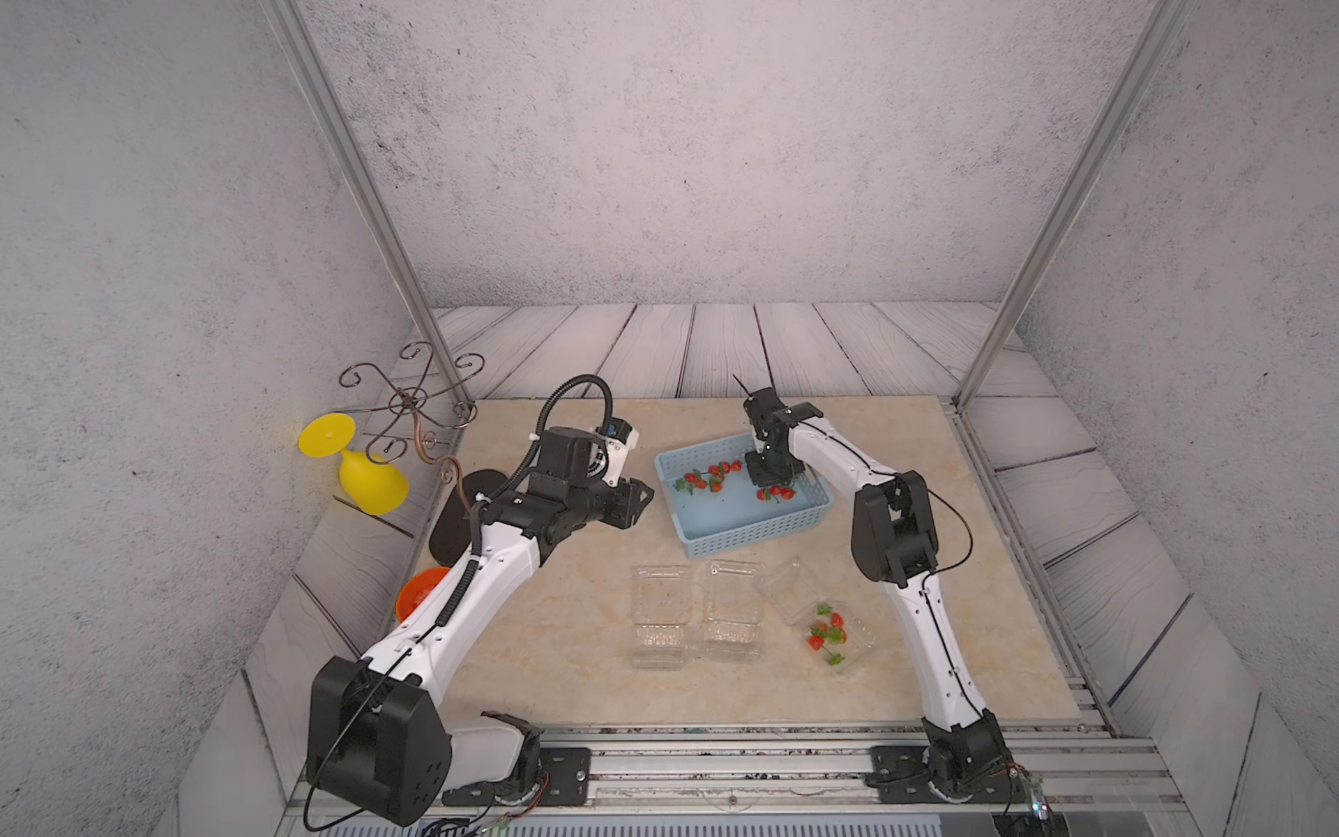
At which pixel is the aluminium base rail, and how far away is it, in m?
(632, 764), 0.764 m
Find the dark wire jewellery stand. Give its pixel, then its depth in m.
(412, 397), 0.802 m
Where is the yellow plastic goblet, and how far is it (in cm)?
(373, 481), 79.3 cm
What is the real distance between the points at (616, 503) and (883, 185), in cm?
70.3
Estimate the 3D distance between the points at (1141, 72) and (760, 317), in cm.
66.4
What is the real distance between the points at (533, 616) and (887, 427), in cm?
84.6
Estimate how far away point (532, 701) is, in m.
0.819
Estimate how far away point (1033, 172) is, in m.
0.886
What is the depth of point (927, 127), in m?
0.835
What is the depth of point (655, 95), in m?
0.802
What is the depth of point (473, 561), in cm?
51.3
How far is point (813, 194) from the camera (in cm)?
91.5
